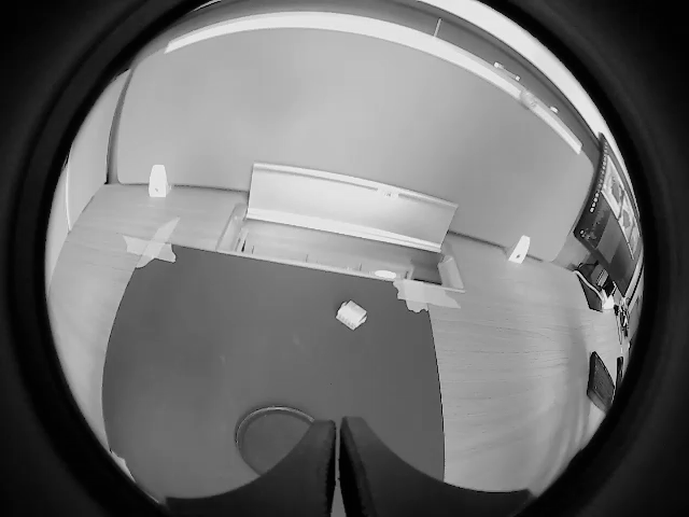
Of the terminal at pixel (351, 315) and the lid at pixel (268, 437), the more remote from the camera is the terminal.
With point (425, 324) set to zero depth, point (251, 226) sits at 7.1 cm.
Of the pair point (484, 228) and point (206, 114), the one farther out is point (484, 228).
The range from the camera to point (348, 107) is 34.1 cm.
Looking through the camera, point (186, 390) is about 22.0 cm away.
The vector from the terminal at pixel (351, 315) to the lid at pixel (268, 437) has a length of 16.8 cm.
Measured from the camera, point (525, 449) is 22.9 cm away.
